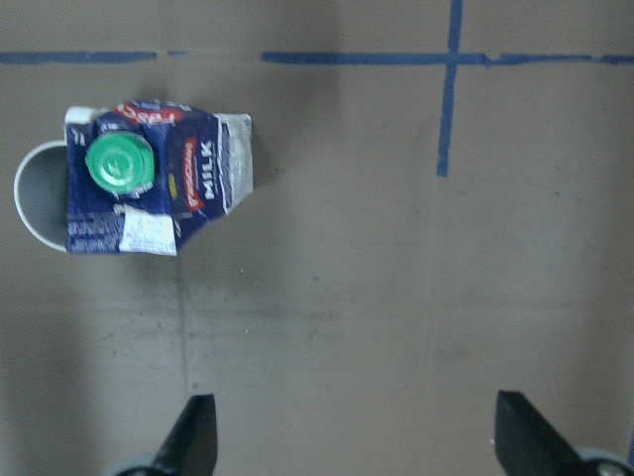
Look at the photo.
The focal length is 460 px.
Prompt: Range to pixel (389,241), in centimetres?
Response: It's about 44.1 cm away.

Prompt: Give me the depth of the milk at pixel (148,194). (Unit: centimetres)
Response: Approximately 24.1 cm.

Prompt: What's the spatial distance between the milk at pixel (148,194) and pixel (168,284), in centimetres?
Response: Around 23.2 cm, point to point.

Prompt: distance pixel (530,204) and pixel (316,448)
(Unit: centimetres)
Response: Roughly 33.9 cm in a straight line.

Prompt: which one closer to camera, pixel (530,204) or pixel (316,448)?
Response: Looks like pixel (530,204).

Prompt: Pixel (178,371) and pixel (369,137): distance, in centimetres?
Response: roughly 30.6 cm

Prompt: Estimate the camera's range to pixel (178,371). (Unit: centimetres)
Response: Roughly 48.1 cm.

